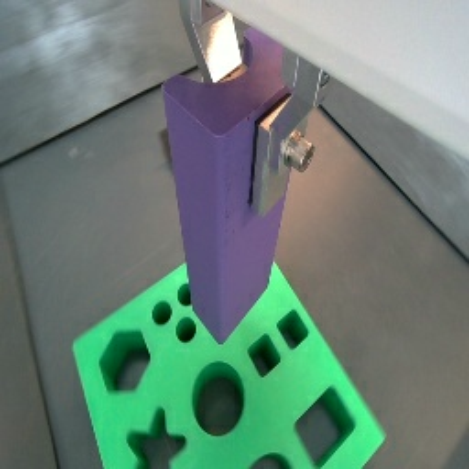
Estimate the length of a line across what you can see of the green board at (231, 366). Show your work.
Real span ~ 27.1 cm
Endpoints: (77, 366), (339, 366)
Span in the image = 339 - 77 = 262 px
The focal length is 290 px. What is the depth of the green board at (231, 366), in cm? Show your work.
Depth = focal length * real span / span in the image = 290 * 27.1 / 262 = 30.0 cm
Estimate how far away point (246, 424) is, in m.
0.272
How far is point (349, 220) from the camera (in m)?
0.433
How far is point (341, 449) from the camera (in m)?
0.263
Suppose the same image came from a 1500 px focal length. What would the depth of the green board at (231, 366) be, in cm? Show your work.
Depth = focal length * real span / span in the image = 1500 * 27.1 / 262 = 155.2 cm
